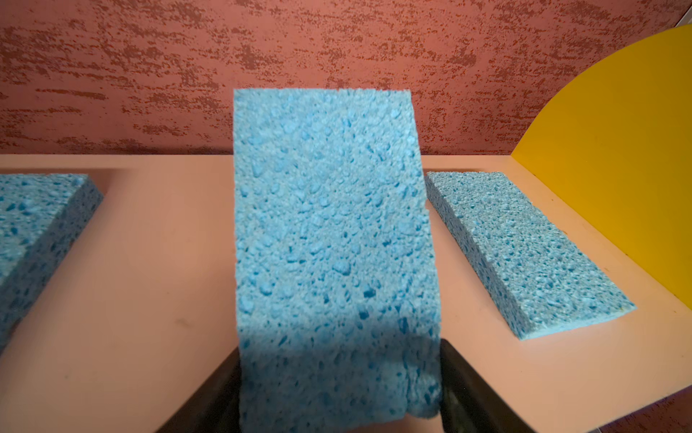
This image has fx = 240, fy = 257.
The spot at pixel [523, 326] sits 124 millimetres from the camera.
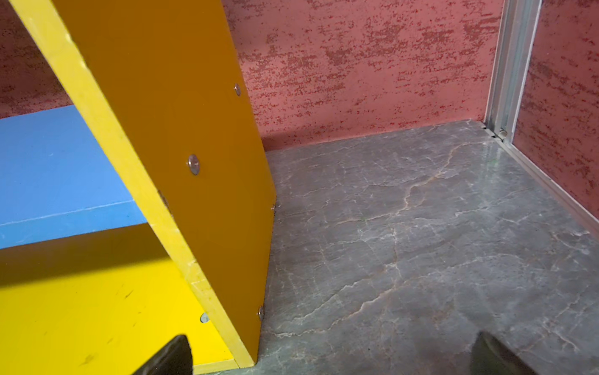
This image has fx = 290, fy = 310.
The spot at pixel [90, 112] sits 111 millimetres from the camera.
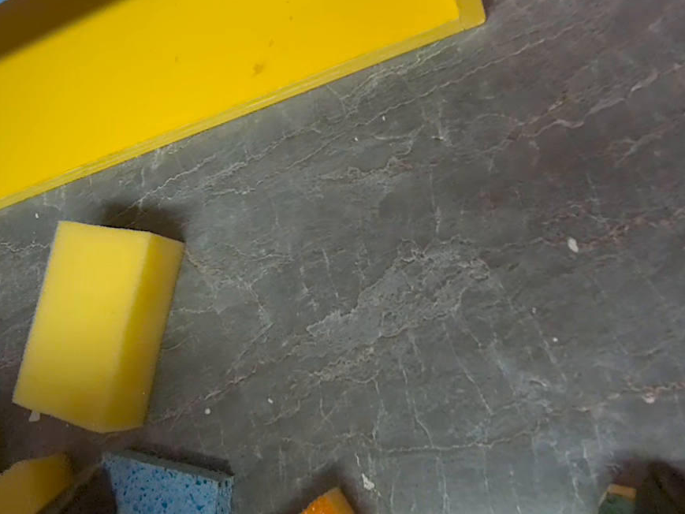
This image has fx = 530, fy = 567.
The spot at pixel [339, 144] sits 290 millimetres from the camera.
